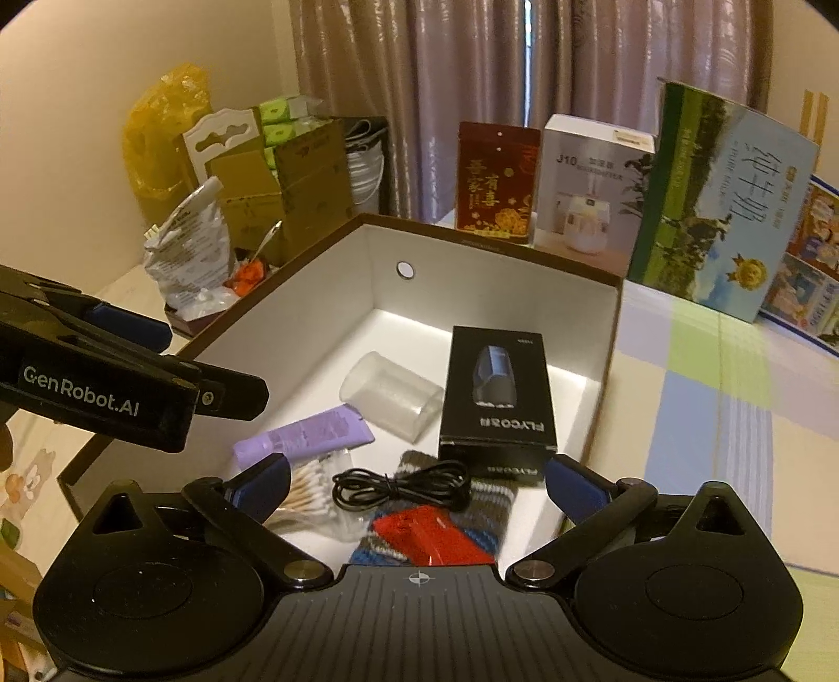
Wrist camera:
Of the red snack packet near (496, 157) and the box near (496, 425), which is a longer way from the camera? red snack packet
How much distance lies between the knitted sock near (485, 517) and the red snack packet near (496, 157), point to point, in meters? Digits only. 0.409
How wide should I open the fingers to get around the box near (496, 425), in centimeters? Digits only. 7.6
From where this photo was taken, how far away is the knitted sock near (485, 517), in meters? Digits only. 0.237
